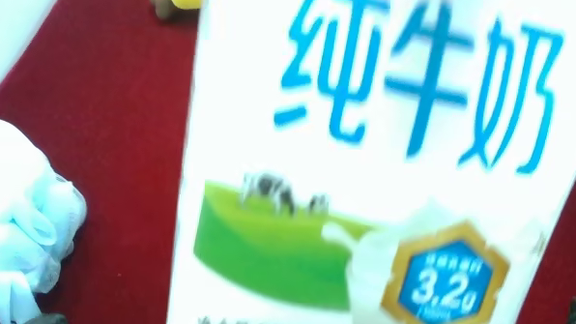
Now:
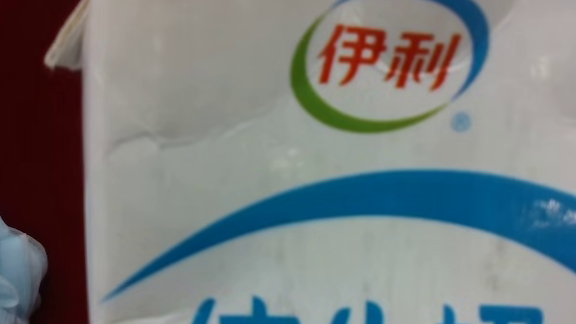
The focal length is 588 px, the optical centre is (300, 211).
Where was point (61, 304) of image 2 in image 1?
[92, 253]
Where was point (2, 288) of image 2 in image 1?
[43, 227]
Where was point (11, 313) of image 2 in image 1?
[46, 251]
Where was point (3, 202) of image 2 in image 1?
[52, 155]
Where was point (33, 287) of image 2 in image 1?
[69, 233]
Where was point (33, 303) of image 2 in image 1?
[67, 248]
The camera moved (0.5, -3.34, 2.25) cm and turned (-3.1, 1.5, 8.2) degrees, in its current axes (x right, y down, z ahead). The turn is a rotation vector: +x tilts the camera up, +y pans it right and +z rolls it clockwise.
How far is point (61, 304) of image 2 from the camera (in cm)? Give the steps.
In image 1: (92, 253)
Lens distortion: small
Without the rotation = (92, 253) rotated by (3.1, -1.5, -8.2) degrees = (81, 252)
Parallax in y = 252 − 304 = -52 px
Pixels from centre = 252 − 211 = 41 px
Depth = (focal length × move down − pixels from centre × move ahead) ÷ parallax = (588 × (-3.34) − 41 × 2.25) ÷ (-52) = (-1963.92 − 92.25) ÷ (-52) = -2056.17 ÷ (-52) = 39.5 cm
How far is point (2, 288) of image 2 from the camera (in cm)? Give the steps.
In image 1: (43, 227)
Lens distortion: small
Without the rotation = (43, 227) rotated by (3.1, -1.5, -8.2) degrees = (28, 233)
Parallax in y = 233 − 288 = -55 px
Pixels from centre = 233 − 211 = 22 px
Depth = (focal length × move down − pixels from centre × move ahead) ÷ parallax = (588 × (-3.34) − 22 × 2.25) ÷ (-55) = (-1963.92 − 49.5) ÷ (-55) = -2013.42 ÷ (-55) = 36.6 cm
